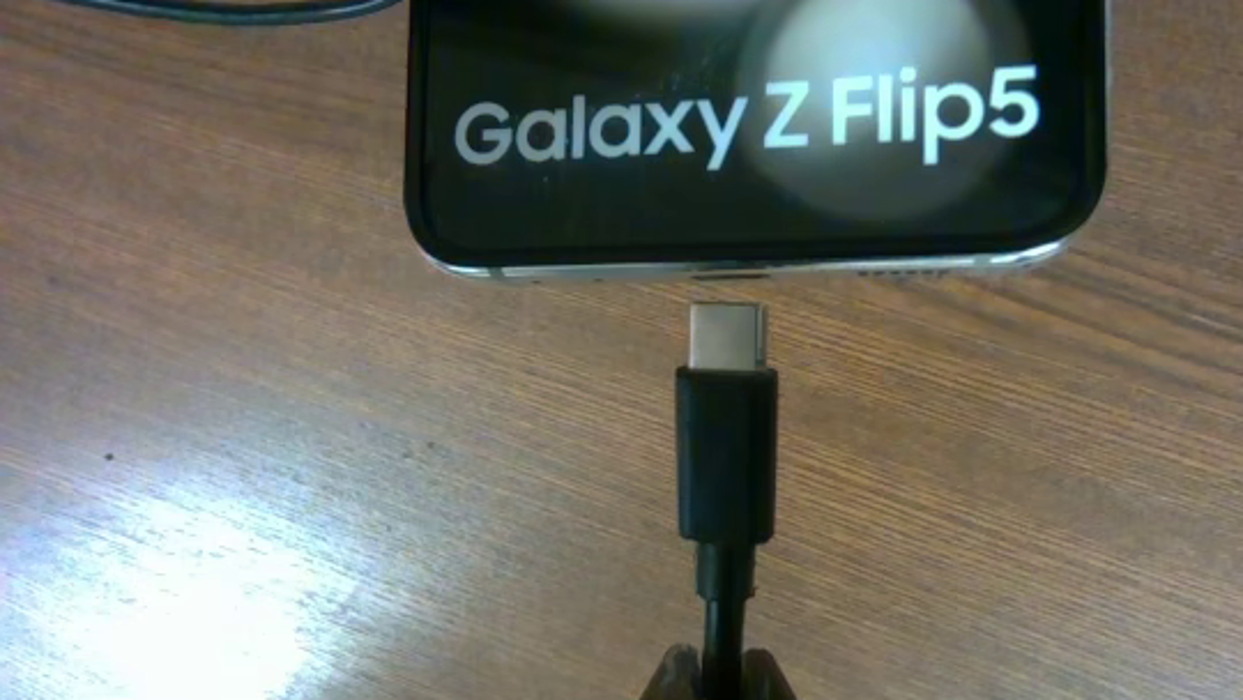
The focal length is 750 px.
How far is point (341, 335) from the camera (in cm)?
30.9
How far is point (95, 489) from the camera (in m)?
0.328
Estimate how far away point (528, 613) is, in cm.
28.9
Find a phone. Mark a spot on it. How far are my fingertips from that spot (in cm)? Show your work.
Where the fingertips would meet: at (727, 685), depth ≈ 9.5 cm
Phone: at (661, 137), depth ≈ 7.4 cm
Ahead = object depth − fingertip depth = 7.4 − 9.5 = -2.1 cm
Right of the fingertips ≈ -0.6 cm
Down from the fingertips ≈ -6.2 cm
Distance = √(ahead² + right² + down²) = √((-2.1)² + (-0.6)² + (-6.2)²) = 6.6 cm
